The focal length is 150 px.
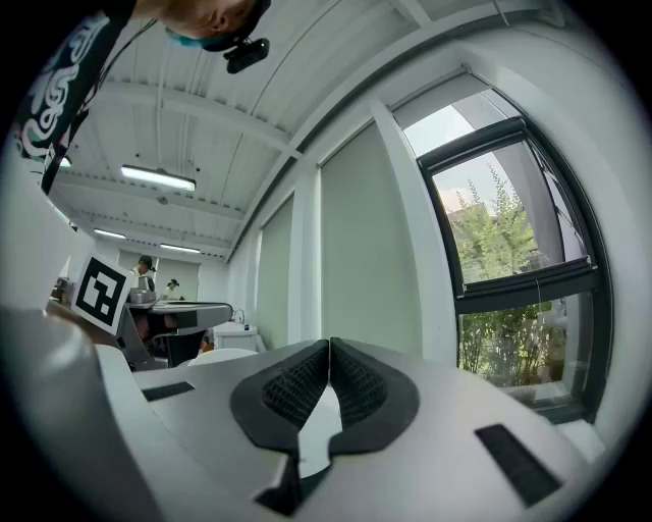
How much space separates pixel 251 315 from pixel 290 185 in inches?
94.91

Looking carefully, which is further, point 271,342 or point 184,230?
point 184,230

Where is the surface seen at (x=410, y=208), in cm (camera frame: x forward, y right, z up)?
(60.2, 35.8, 23.2)

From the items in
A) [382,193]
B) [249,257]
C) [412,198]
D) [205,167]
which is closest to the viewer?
[412,198]

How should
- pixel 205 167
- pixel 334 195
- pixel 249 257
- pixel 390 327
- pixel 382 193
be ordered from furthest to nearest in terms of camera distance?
pixel 249 257
pixel 205 167
pixel 334 195
pixel 382 193
pixel 390 327

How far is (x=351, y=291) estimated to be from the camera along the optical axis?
3.412 ft

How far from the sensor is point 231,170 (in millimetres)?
1935

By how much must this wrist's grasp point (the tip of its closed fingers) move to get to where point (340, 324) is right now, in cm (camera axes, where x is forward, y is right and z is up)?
(96.1, 10.3, -40.2)

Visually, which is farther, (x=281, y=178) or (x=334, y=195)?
(x=281, y=178)

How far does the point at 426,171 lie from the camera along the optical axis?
32.74 inches

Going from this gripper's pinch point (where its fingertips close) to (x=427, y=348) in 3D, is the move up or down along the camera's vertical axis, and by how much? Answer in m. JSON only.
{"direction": "down", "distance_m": 0.265}

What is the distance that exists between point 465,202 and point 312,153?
5.051 feet

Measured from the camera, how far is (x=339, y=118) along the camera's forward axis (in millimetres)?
1169

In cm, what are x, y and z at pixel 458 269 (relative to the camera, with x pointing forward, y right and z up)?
(64.9, 67.3, -4.0)

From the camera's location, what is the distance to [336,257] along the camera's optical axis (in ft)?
3.956

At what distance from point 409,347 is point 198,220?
14.685 feet

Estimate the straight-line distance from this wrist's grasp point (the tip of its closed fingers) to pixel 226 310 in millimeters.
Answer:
149

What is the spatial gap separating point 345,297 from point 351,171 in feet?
3.426

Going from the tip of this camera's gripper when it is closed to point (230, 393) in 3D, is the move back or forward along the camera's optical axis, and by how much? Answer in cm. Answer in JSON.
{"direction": "back", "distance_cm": 6.0}

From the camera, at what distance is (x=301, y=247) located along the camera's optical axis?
1305mm

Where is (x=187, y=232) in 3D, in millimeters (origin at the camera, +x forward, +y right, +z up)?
(3495, -4012, 833)

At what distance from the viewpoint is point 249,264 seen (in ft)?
9.185

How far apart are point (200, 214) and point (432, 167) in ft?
13.425

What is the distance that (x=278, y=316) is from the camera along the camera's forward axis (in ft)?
6.231

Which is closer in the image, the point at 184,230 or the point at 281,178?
the point at 281,178

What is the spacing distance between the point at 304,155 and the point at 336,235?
114.8 cm

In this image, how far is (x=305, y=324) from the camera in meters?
1.148
